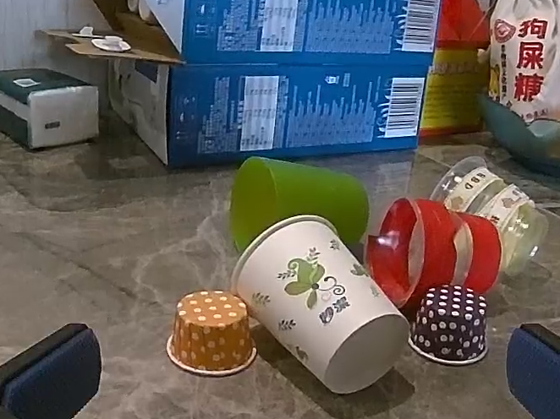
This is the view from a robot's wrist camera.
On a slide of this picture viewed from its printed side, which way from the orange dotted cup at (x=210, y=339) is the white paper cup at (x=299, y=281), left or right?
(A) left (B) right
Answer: B
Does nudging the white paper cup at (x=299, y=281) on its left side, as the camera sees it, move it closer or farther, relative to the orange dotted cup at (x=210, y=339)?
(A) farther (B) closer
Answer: A
